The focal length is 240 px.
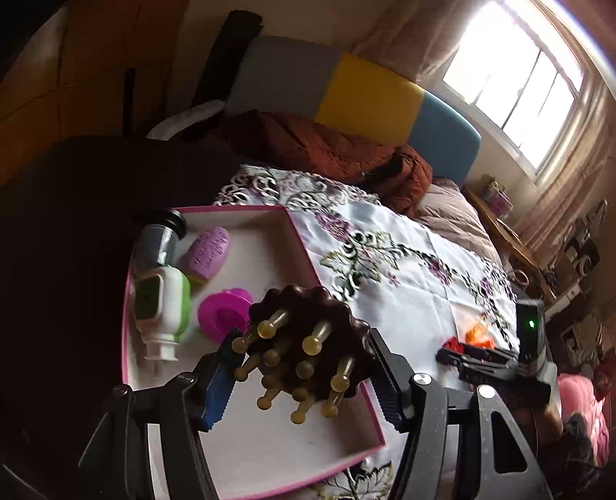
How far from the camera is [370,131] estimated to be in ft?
2.615

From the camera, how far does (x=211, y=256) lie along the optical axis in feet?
0.739

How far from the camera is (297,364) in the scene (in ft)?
0.275

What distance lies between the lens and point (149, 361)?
162 millimetres

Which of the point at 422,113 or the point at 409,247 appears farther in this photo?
the point at 422,113

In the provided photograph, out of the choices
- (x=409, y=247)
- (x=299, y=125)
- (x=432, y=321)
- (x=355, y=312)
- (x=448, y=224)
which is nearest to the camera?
(x=355, y=312)

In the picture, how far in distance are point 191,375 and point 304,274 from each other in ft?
0.651

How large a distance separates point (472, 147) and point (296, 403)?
1.203 meters

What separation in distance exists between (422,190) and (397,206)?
0.431 ft

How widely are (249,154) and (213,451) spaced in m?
0.689

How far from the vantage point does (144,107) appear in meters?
0.765

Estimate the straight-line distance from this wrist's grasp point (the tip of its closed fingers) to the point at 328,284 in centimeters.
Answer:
15.7

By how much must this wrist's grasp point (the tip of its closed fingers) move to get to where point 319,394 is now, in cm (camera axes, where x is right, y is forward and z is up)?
(0.7, -4.4, -1.6)

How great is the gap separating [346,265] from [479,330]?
0.908 ft

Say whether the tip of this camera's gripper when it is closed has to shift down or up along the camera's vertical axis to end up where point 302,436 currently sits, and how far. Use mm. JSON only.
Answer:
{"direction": "down", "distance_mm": 107}

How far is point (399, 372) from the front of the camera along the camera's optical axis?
7.5 centimetres

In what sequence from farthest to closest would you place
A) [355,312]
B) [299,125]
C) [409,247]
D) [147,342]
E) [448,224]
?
[299,125] > [448,224] > [409,247] > [355,312] > [147,342]

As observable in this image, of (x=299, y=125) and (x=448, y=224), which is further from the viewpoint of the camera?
(x=299, y=125)

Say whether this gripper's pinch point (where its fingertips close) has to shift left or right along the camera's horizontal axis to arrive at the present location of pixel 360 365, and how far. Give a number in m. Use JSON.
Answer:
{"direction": "right", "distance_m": 0.023}

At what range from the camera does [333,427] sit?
0.175 m

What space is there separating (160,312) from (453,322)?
0.400 metres

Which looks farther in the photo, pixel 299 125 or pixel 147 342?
pixel 299 125

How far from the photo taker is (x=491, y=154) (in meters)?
0.976

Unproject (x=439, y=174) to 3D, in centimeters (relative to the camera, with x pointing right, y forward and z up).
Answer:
(61.5, 87.2, 42.6)

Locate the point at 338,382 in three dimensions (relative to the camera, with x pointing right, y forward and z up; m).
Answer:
(0.012, 0.075, -0.040)

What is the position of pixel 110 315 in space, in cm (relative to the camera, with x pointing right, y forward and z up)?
(-19.0, 17.4, -4.6)

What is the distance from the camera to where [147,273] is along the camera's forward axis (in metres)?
0.168
